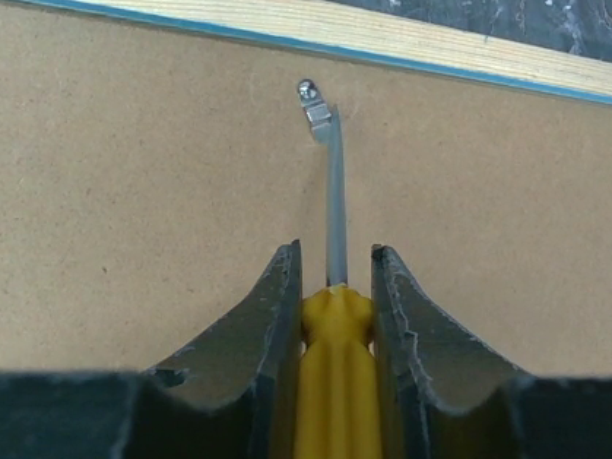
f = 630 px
Operator: Which has the larger distance to the camera, point (89, 320) or point (567, 212)?
Robot: point (567, 212)
Operator: how far away is point (257, 192) from the camera in this shot
(in centimetres) Roughly is fine. Digits only.
Robot: 22
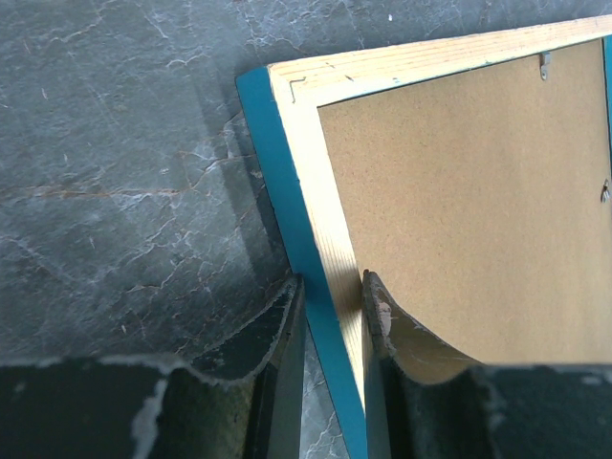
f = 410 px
Operator: Which has the larger distance to the camera, point (281, 241) or point (611, 79)?
Robot: point (611, 79)
Operator: how far away is point (30, 55) from the camera in this shot
(in centimetres) Roughly is fine. Digits only.
Robot: 10
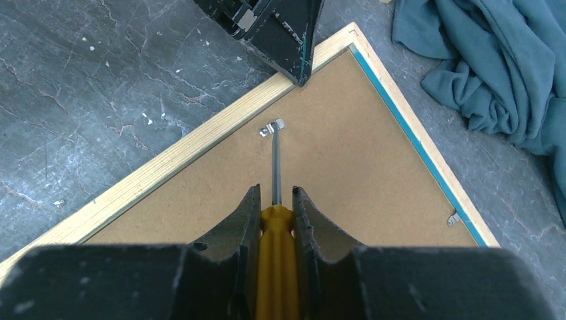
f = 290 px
Operator: Which has the larger distance to the camera, point (559, 181) or point (25, 98)?
Robot: point (559, 181)
Operator: how far away is point (95, 81) from the camera in this shot
(in centimetres) Roughly is fine. Digits only.
Robot: 19
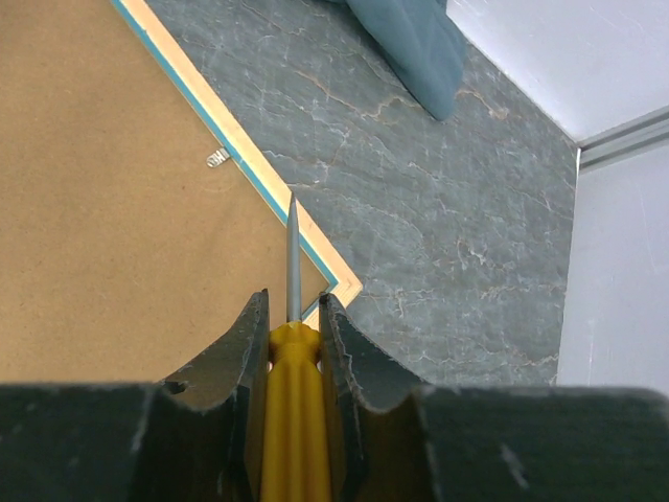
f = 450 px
Operator: Which has the larger distance to the camera, point (128, 126) or point (337, 255)?
Robot: point (337, 255)
Operator: how far away is point (97, 426) from the camera in this shot
(in centimetres) Roughly is fine. Digits only.
Robot: 3
